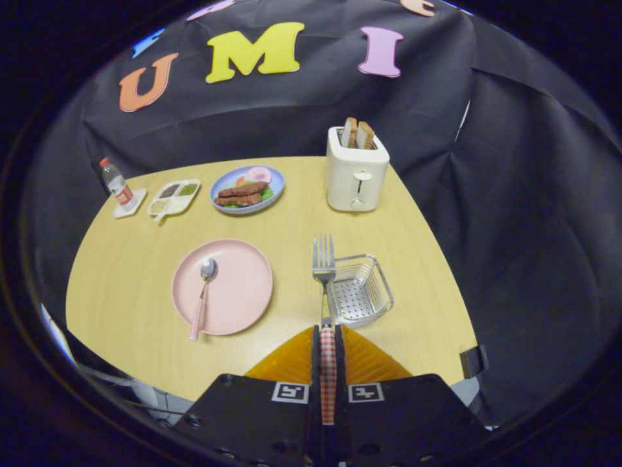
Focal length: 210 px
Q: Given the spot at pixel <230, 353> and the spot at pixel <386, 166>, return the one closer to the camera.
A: spot at pixel <230, 353>
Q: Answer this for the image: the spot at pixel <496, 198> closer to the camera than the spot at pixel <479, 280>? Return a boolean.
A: true
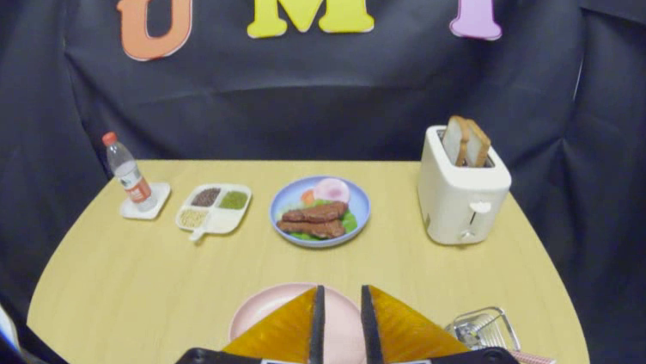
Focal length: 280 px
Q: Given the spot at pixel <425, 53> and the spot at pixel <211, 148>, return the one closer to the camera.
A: spot at pixel <425, 53>
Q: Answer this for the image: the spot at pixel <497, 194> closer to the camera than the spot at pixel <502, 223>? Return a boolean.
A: true
